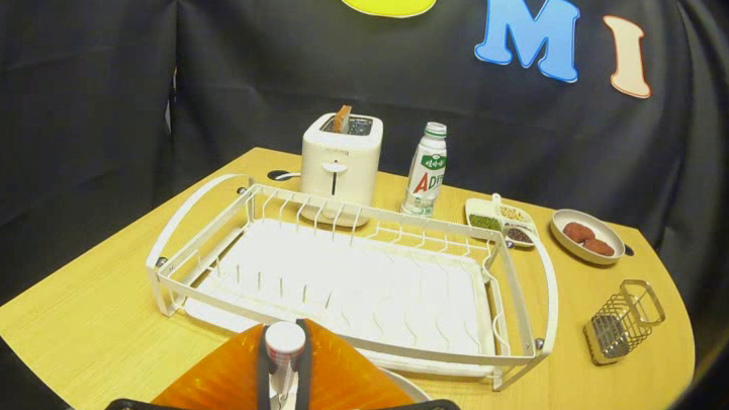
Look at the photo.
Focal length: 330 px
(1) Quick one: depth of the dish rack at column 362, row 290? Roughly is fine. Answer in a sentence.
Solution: The distance between the lens and the dish rack at column 362, row 290 is 39 centimeters.
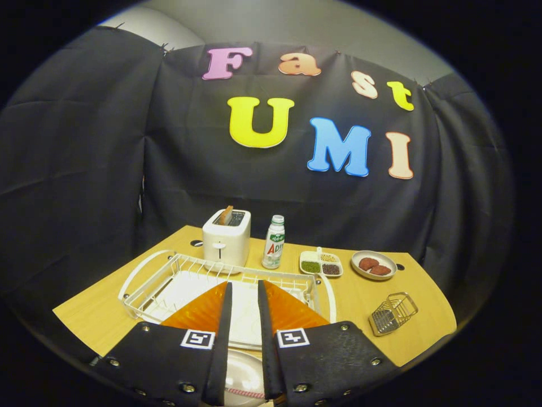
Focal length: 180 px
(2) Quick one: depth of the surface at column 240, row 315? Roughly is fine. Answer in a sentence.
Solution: The distance between the lens and the surface at column 240, row 315 is 33 centimeters.
